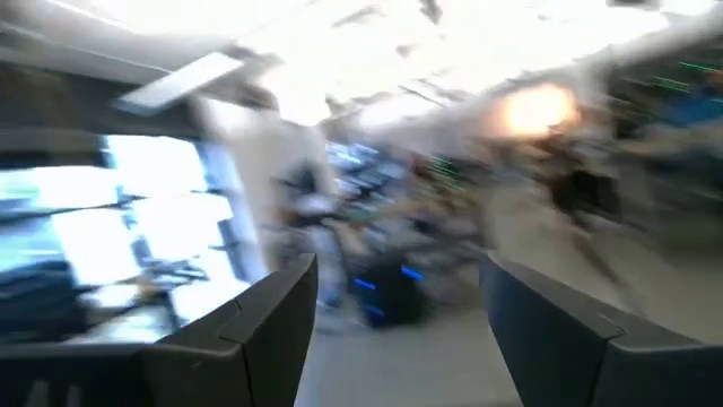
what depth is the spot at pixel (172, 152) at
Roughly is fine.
3.3 m from the camera.
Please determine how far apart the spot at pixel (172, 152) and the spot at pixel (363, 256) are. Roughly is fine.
Close to 2.0 m.
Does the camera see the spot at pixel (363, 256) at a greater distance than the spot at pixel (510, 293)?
Yes
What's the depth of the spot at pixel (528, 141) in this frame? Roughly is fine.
Estimated at 3.5 m.
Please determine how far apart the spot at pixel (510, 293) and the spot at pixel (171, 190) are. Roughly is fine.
That's roughly 3.5 m.
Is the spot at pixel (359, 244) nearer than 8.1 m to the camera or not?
Yes
